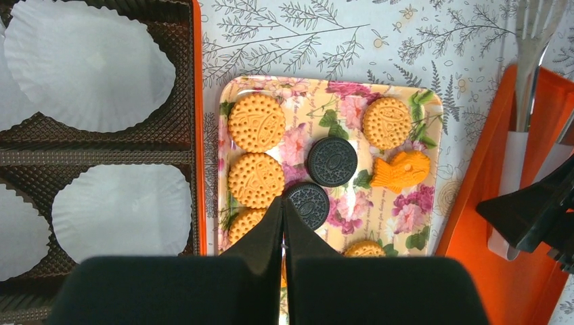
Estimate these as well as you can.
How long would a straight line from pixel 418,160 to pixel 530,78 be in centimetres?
about 15.0 cm
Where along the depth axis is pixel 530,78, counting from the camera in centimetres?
about 29.5 cm
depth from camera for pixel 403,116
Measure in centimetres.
about 27.4 cm
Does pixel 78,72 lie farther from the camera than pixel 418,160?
nope
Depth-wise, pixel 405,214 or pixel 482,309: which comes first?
pixel 482,309
